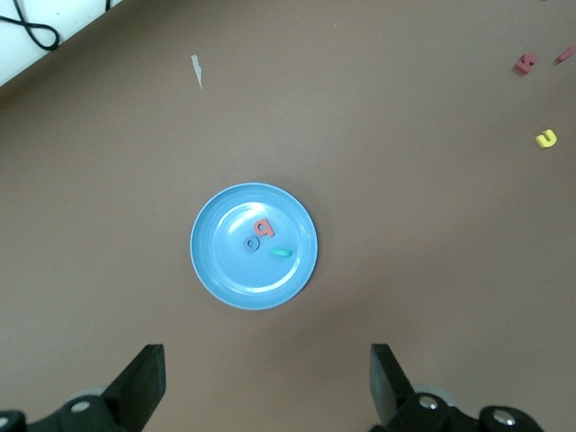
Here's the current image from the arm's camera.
Length of the straight line joining the spot at [74, 49] and the spot at [192, 45]?
A) 0.092 m
B) 0.192 m
C) 0.044 m
D) 0.399 m
B) 0.192 m
Report the depth value at the spot at [196, 276].
A) 0.806 m
B) 0.564 m
B) 0.564 m
Say the depth of the spot at [169, 349].
A) 0.267 m
B) 0.568 m
B) 0.568 m
